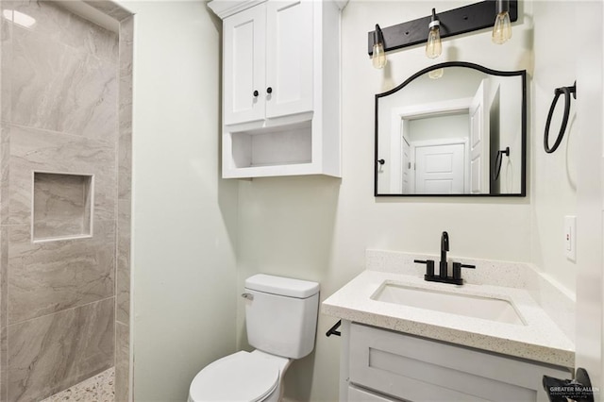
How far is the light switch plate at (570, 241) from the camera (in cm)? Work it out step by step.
Opposite edges: (570, 215), (570, 260)
True size ≈ 12.2 cm
Size in the image = 260 - 215 = 45 px
Focal length ≈ 290 px
Distance from the camera = focal length × true size / size in the image = 290 × 12.2 / 45 = 78.6 cm
